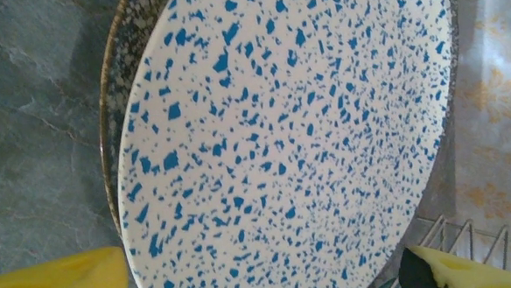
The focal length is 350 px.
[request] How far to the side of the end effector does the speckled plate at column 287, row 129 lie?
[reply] right: 0.012 m
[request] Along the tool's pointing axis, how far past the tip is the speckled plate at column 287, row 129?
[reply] 0.087 m
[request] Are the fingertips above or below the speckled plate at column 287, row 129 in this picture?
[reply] below
